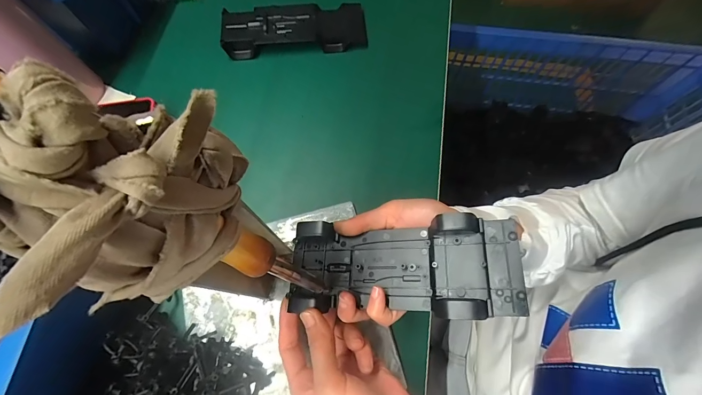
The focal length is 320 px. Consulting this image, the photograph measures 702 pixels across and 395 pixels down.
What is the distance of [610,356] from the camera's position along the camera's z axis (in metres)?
0.227

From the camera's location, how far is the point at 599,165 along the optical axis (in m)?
0.996

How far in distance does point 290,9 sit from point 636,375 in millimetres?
519

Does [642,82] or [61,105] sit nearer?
[61,105]

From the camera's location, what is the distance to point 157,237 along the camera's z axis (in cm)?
11.7

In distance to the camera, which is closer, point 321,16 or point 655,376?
point 655,376

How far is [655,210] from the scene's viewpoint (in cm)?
25.6

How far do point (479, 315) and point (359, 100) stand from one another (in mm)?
399

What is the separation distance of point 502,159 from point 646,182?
0.894 meters

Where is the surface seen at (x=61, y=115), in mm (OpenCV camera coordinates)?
(-76, -22, 84)

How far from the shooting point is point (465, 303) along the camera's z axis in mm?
229

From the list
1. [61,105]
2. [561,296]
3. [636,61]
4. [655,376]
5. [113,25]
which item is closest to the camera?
[61,105]

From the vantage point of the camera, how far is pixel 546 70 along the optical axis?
995mm

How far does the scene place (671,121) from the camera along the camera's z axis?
984 millimetres

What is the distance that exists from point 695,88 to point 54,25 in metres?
1.466

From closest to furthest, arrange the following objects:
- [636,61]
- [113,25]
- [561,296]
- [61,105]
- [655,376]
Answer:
1. [61,105]
2. [655,376]
3. [561,296]
4. [113,25]
5. [636,61]

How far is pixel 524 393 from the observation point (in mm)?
340

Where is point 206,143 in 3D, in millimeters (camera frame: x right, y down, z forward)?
(-59, -22, 130)

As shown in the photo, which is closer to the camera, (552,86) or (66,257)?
(66,257)

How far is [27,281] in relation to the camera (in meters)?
0.081

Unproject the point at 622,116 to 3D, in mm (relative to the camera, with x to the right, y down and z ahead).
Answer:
(933, -280, 1095)

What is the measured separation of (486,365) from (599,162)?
92.5 centimetres

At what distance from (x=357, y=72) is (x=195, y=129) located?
1.326ft
